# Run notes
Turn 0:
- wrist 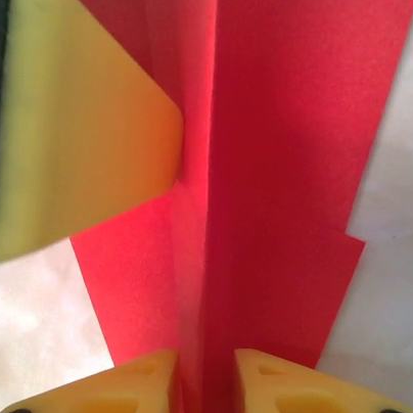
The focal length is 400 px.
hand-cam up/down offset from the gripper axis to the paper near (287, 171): up 1.6 in
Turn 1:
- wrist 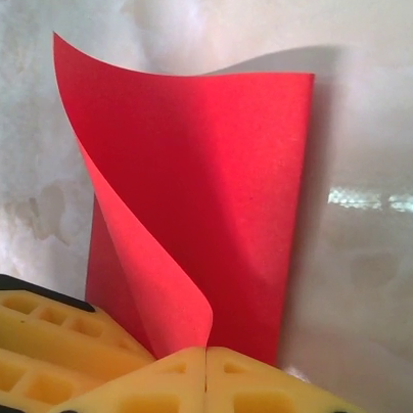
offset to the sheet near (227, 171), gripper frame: right 0.2 in, up 1.5 in, forward 1.1 in
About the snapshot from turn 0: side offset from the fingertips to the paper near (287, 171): right 0.7 in
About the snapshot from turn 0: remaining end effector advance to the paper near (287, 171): 0.8 in
